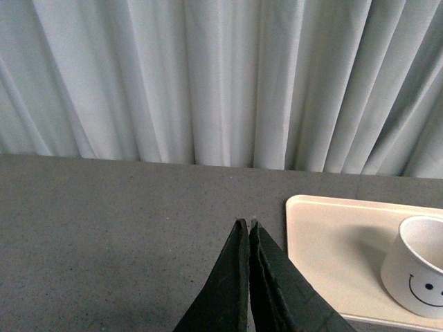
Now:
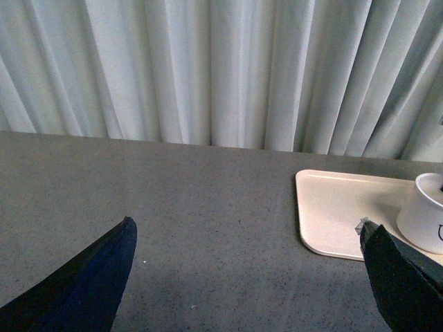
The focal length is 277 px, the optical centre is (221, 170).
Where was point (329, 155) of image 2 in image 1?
[325, 174]
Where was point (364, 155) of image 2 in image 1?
[363, 173]
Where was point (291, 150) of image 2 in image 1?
[282, 168]
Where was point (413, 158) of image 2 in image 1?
[419, 174]
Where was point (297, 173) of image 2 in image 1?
[287, 200]
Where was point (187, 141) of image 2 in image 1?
[167, 159]
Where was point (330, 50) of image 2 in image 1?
[324, 57]
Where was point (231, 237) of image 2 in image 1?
hidden
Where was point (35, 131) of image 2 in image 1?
[1, 150]
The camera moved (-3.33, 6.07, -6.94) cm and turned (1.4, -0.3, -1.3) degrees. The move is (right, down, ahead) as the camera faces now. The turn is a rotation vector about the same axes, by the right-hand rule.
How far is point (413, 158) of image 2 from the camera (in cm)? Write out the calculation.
Match in image 1: (419, 174)
Lens distortion: small
With the camera's turn undone = (419, 174) rotated by (-1.4, 0.3, 1.3) degrees = (421, 185)
Shift in y = 185 - 158 = 27 px
Pixels from centre = 185 - 170 = 15 px
Depth = (focal length × move down - pixels from centre × move ahead) / shift = (277 × 6.07 - 15 × (-6.94)) / 27 = (1681.39 - (-104.1)) / 27 = 1785.49 / 27 = 66.1 cm
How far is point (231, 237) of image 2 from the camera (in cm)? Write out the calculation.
Match in image 1: hidden, so can't triangulate
Depth ≈ 42.2 cm
